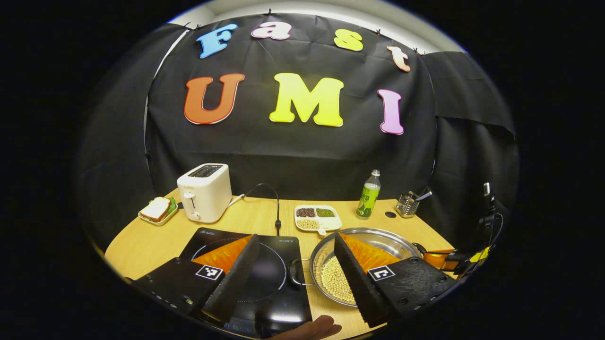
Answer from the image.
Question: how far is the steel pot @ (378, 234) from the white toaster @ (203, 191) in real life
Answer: Close to 49.6 cm.

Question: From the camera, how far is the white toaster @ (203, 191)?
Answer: Maybe 35.6 cm.

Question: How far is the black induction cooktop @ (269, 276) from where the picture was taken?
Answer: The black induction cooktop @ (269, 276) sits about 21.8 cm away.

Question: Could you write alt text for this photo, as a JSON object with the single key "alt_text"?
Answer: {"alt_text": "Fisheye view past two gripper fingers of a table with a toaster, a cooktop, a metal pan and a bottle, in front of a black curtain with colourful letters."}

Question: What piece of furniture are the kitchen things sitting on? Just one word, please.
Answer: Table

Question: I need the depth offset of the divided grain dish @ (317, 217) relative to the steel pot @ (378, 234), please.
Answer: Approximately 13.9 cm.

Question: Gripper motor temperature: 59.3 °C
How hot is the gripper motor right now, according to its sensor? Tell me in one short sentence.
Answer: The gripper motor is at 59.3 °C.

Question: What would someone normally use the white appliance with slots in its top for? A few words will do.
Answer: Toasting slices of bread

